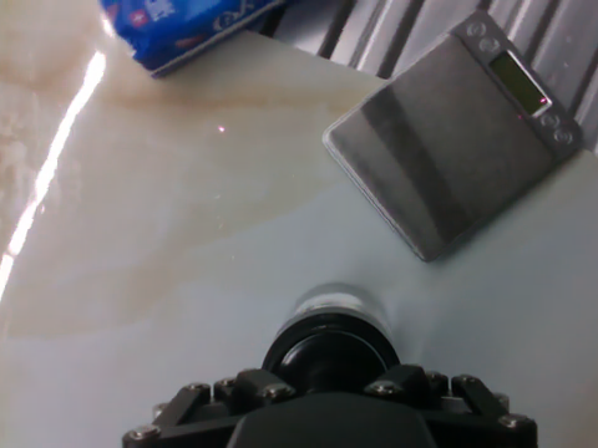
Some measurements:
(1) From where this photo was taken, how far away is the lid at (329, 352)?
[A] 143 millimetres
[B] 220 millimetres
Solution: B
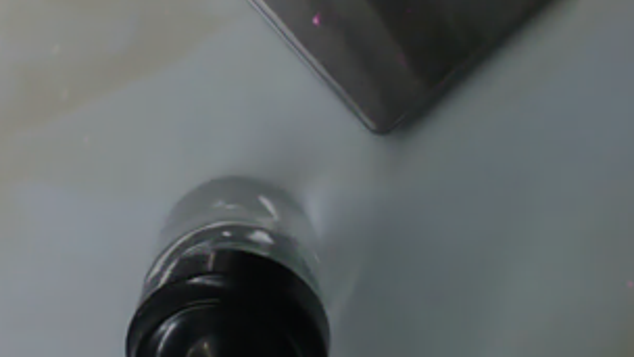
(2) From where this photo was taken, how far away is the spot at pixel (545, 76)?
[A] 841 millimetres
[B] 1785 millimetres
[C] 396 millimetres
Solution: C
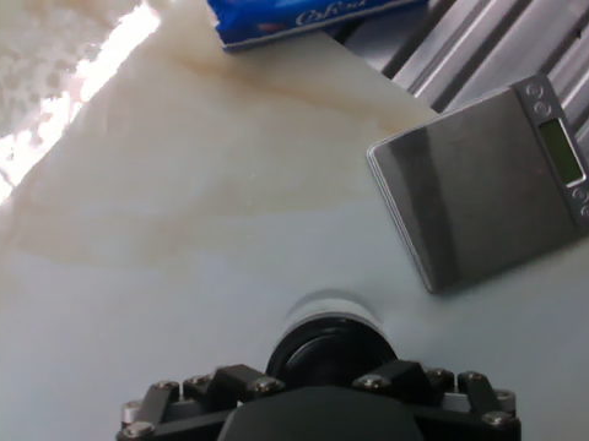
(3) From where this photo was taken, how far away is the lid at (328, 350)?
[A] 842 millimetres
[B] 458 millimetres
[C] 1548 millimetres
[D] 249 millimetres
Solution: D
